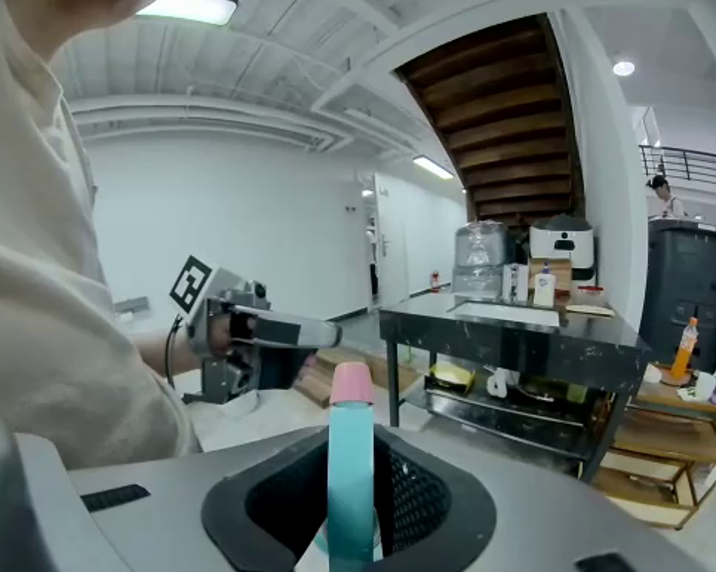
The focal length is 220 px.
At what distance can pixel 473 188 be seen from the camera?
257.3 cm

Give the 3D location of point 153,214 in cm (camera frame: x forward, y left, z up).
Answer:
(150.8, 172.4, 67.6)

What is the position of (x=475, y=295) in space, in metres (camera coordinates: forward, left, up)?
(1.794, -0.992, -0.063)

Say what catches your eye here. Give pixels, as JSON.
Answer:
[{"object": "spray bottle", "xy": [349, 498]}]

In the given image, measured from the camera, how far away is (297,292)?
2463 millimetres

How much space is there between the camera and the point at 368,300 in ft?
10.685

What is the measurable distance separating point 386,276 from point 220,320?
10.413 feet

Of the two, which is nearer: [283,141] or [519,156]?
[519,156]

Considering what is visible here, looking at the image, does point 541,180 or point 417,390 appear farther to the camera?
point 541,180

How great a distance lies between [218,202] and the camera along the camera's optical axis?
189.3 centimetres

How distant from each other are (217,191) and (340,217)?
147.7 cm

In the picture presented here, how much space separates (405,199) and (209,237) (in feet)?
10.095

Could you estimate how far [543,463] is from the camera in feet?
2.525

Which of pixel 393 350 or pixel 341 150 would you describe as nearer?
pixel 393 350

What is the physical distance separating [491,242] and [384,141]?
77.66 inches

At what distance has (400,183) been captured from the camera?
3689 mm

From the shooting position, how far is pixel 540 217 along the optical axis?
231.9 cm

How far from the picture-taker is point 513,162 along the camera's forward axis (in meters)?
2.030
